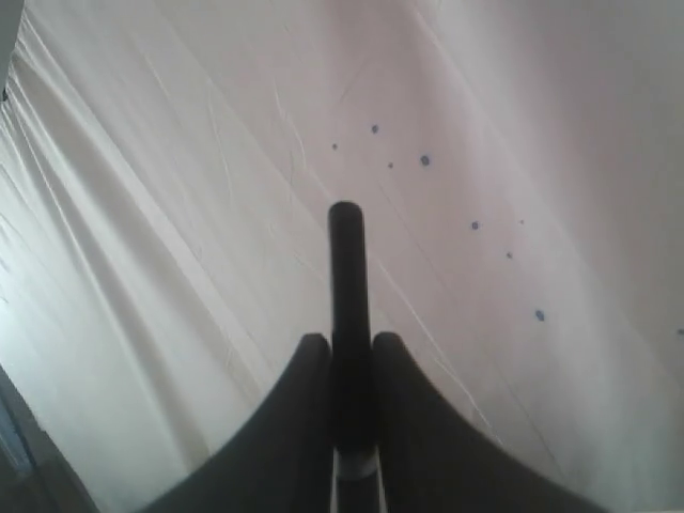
Of the surface at column 525, row 486 and the surface at column 19, row 185, the one sitting further away is the surface at column 19, row 185.
Measured from the camera, the farther of the surface at column 17, row 125 and the surface at column 264, row 377 is the surface at column 17, row 125.
Between the surface at column 214, row 394 and the surface at column 484, row 206, the greater distance from the camera belongs to the surface at column 214, row 394.
The camera is separated from the surface at column 339, row 27 by 52.5 cm.
